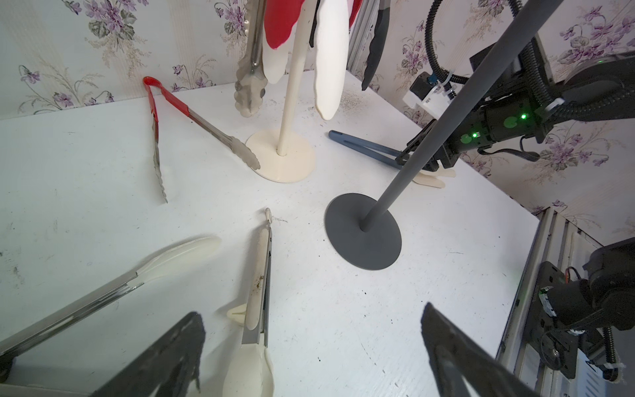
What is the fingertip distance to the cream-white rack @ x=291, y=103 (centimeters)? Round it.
32 cm
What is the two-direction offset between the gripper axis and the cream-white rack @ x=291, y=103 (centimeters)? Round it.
left 3 cm, then up 5 cm
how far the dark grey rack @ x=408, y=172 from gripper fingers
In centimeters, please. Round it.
22 cm
